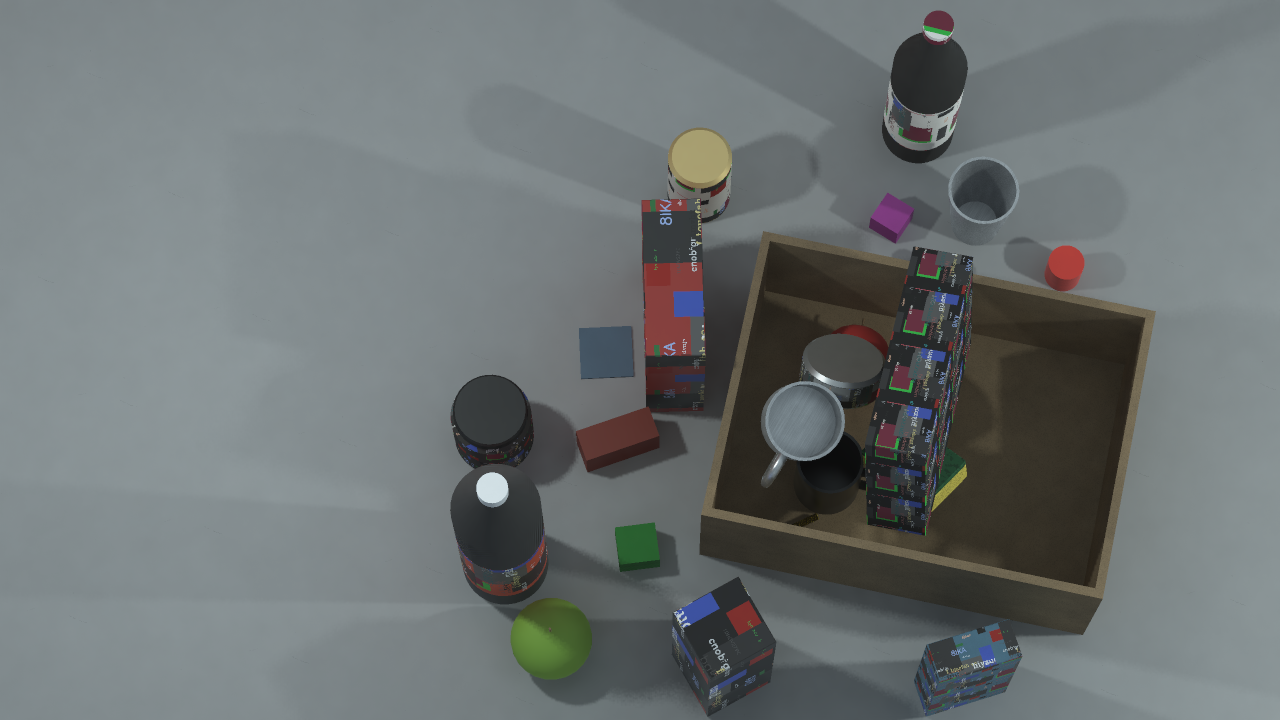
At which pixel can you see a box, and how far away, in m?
(673, 304), 3.533 m

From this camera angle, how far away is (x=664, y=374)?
358.1 centimetres

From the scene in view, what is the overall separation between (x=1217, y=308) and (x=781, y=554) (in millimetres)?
546

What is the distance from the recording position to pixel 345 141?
3802 mm

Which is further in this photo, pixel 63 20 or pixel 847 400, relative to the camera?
pixel 63 20

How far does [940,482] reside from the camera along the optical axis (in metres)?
3.552

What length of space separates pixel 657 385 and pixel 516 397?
143mm

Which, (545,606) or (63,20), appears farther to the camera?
(63,20)

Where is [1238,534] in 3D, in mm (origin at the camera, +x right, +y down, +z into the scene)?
(615, 179, 3677)

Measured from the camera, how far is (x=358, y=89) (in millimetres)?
3819

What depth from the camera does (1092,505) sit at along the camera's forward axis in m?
3.683

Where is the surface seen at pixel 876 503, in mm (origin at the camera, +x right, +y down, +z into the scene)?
(231, 140, 3488)

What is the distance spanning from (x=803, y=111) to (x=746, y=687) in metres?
0.637

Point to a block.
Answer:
[617,439]

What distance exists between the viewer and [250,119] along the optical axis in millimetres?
3810

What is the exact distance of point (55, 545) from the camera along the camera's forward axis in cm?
368.0

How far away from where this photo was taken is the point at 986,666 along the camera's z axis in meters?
3.454

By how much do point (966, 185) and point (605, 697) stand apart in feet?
2.143
